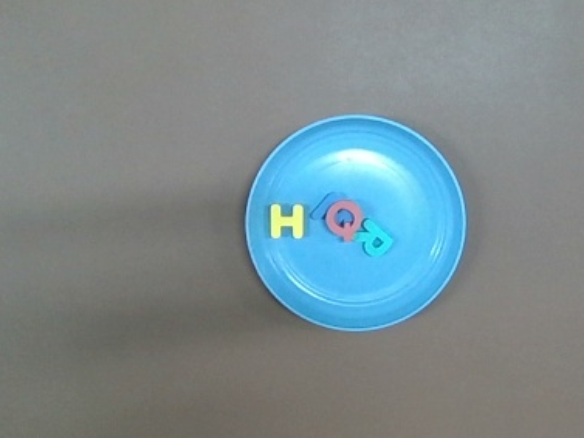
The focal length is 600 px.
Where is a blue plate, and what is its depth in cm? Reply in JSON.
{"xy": [357, 205], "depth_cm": 54.9}
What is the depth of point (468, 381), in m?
0.60
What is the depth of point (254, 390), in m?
0.59
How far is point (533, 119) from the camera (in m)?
0.55
